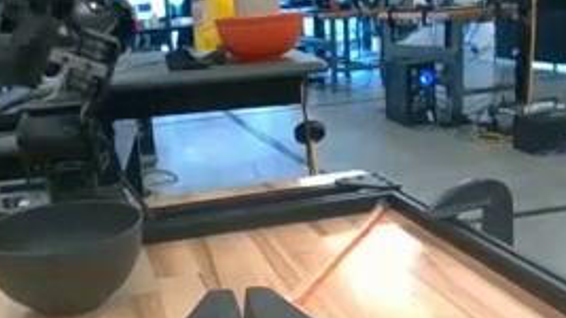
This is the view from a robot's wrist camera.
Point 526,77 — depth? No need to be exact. 4.77 m, roughly.
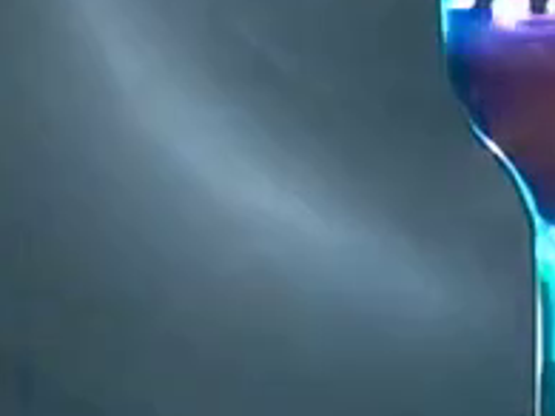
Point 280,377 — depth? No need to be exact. 0.12 m, roughly.
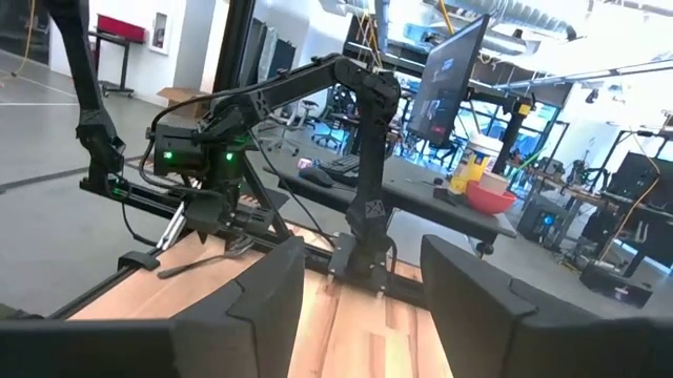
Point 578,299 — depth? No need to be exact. 3.16 m, roughly.
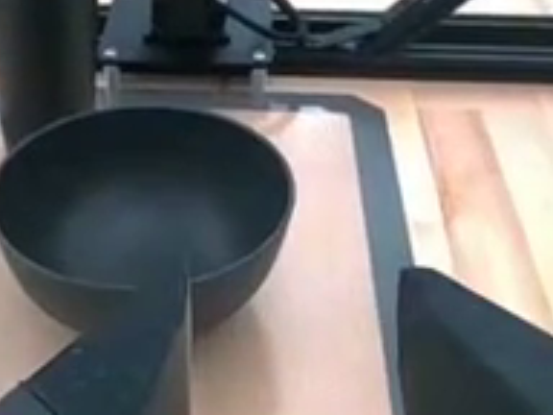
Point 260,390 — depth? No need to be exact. 0.46 m, roughly.
